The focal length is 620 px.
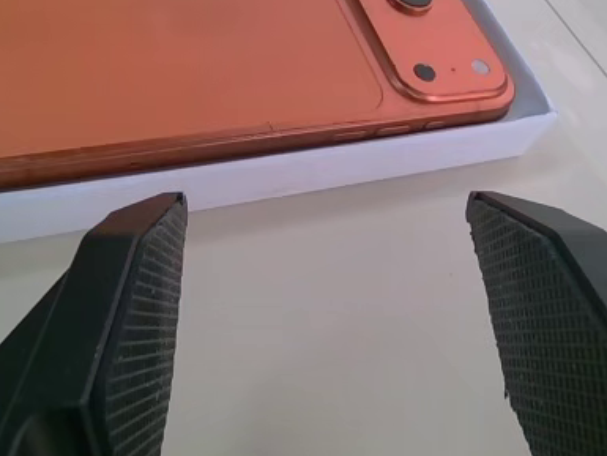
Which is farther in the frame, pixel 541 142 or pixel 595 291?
pixel 541 142

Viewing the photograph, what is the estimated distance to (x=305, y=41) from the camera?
18.6cm

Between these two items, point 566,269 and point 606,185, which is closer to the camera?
point 566,269

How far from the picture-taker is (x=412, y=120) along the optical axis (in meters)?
0.184

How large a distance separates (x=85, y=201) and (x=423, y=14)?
128 millimetres

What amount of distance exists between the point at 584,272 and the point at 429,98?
0.407 feet

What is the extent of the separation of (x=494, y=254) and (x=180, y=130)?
0.090 metres

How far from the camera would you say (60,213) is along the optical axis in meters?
0.150

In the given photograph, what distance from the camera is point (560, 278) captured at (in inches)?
2.87

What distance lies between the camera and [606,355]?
0.214 feet

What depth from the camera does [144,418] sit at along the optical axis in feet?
0.241

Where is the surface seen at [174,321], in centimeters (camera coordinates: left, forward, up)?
(1.9, 9.1, -1.3)

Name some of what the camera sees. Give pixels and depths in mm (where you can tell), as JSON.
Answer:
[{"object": "phone", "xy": [156, 63]}, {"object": "box", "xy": [234, 182], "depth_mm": 166}]

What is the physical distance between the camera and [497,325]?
95 millimetres

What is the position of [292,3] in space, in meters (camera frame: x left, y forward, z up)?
(0.003, 0.194, 0.072)

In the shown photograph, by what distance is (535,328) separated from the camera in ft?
0.263

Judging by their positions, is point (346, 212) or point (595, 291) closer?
point (595, 291)

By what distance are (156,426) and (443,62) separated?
6.08 inches
